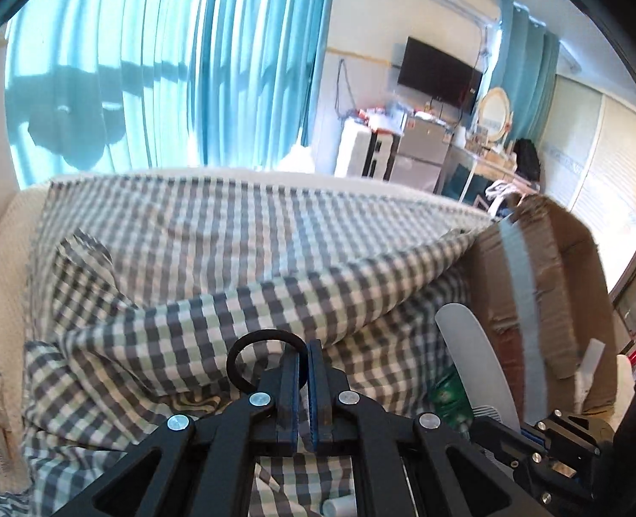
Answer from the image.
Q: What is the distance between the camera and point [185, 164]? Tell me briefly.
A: Around 177.7 cm.
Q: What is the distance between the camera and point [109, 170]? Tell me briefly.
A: Around 68.4 cm.
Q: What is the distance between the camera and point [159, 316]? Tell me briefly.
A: Around 15.9 cm.
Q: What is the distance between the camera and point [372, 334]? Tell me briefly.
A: Around 25.2 cm.
